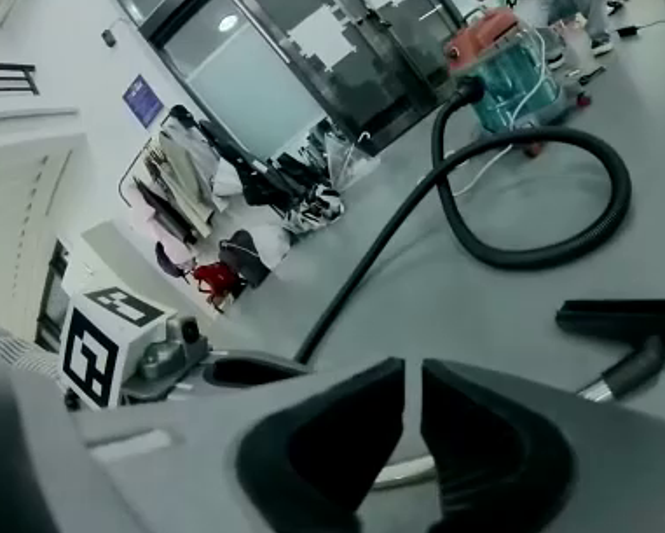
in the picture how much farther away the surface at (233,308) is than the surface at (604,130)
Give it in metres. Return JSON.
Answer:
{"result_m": 1.91}
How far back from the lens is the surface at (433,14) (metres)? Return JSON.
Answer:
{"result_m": 1.83}
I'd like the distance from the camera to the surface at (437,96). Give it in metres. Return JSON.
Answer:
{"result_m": 2.24}
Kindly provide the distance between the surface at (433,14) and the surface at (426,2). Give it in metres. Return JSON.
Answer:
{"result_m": 0.15}
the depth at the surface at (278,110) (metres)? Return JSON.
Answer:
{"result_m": 2.46}
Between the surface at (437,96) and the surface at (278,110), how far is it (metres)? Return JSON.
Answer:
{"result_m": 1.65}
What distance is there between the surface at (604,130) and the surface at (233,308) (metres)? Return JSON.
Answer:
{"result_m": 2.57}
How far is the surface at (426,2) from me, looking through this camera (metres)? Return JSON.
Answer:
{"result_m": 1.78}
